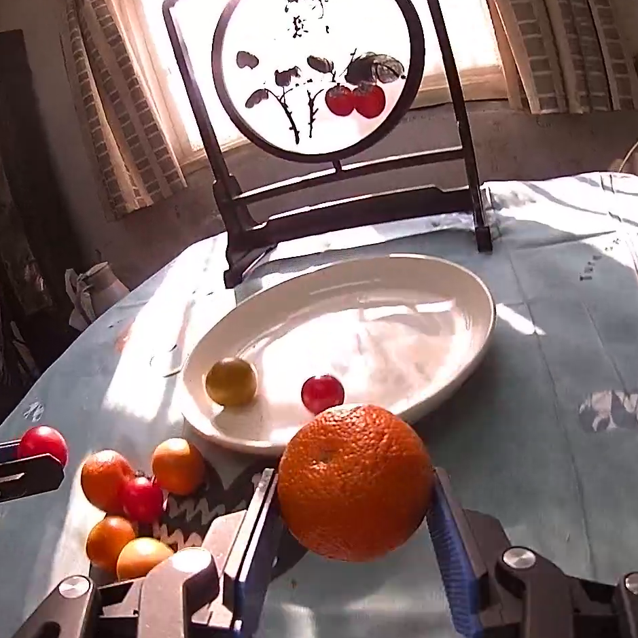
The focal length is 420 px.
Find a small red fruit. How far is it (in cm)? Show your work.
Pixel: (323, 393)
Opposite edges: (302, 400), (341, 384)
Size in the image = sqrt((341 - 302)^2 + (400 - 384)^2) = 42 px
True size: about 2.8 cm
Distance = focal length * true size / size in the image = 420 * 2.8 / 42 = 28.0 cm
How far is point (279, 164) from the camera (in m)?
1.108
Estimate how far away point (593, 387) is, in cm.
23.3
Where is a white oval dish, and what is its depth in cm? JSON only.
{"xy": [403, 325], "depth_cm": 35.4}
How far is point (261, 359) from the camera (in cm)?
36.9
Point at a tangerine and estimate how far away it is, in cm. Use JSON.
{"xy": [354, 475], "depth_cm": 10.3}
